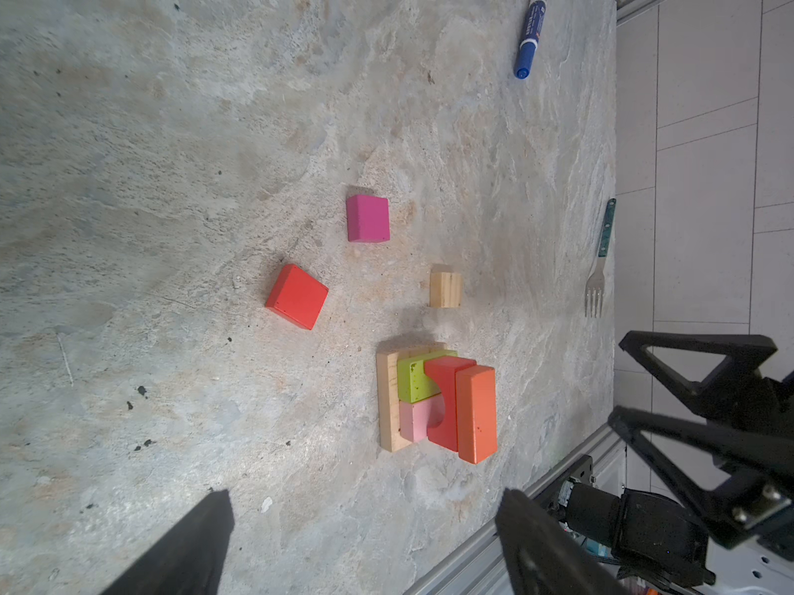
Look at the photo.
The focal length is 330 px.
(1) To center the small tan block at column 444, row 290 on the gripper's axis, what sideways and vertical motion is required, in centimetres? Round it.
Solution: 8 cm right, then 3 cm down.
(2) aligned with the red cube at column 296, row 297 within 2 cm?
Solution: No.
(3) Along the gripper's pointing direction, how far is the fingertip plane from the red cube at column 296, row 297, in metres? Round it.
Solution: 0.13 m.
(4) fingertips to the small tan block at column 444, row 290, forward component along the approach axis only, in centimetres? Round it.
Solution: 22 cm.
